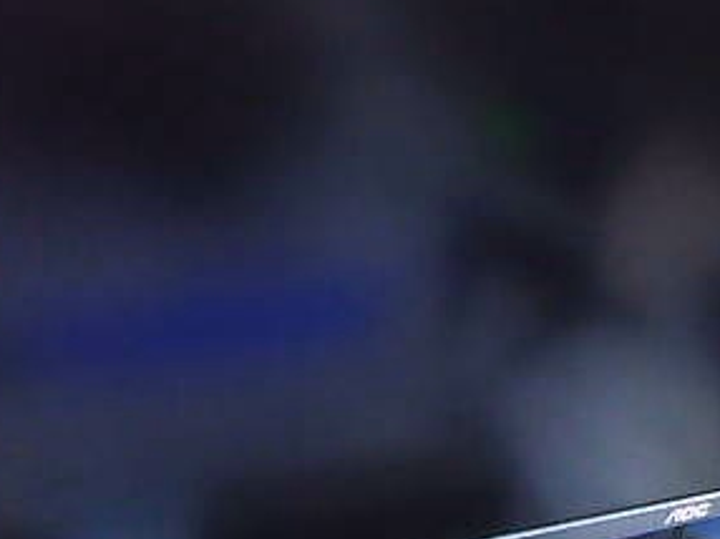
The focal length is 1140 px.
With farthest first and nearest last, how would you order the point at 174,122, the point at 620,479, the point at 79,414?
the point at 620,479
the point at 79,414
the point at 174,122

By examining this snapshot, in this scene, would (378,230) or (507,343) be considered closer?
(378,230)

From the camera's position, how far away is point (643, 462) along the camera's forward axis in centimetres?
47.8

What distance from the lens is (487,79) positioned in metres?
0.368

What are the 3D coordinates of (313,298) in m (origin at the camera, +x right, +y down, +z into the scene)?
(-0.015, 0.010, 0.386)

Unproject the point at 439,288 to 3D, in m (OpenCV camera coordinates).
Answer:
(0.027, 0.006, 0.400)

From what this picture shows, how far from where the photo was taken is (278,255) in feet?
1.229

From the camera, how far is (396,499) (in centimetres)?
44.1

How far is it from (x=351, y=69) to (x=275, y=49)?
23mm

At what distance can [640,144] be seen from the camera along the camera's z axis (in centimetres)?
39.8

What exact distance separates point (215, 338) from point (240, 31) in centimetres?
10.0

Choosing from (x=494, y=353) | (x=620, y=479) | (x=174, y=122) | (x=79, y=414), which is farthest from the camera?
(x=620, y=479)

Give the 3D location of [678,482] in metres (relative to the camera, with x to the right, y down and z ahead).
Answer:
(0.141, 0.095, 0.493)

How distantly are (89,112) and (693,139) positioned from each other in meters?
0.203

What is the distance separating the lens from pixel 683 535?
67.5 cm

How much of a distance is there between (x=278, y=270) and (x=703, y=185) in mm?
161

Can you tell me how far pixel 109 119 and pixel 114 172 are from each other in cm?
1.6

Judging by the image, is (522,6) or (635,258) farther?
(635,258)

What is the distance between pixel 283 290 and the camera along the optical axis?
0.381m

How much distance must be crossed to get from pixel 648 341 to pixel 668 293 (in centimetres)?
2.2

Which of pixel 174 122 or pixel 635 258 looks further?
pixel 635 258

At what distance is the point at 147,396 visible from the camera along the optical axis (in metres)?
0.385

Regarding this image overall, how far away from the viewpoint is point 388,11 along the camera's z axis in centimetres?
34.8
